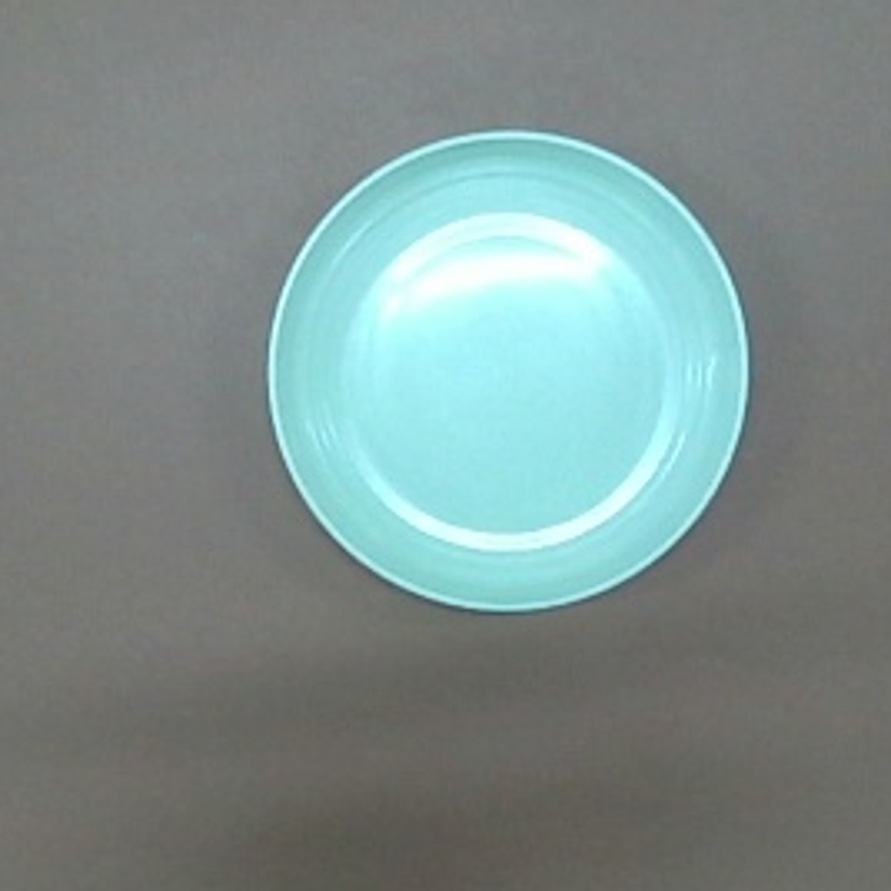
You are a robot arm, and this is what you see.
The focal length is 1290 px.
Estimate the green plate's real width, not how big it looks in the image. Give it in m. Digits only.
0.198
Estimate how far from the lens the green plate is. Give it in m. Digits only.
0.549
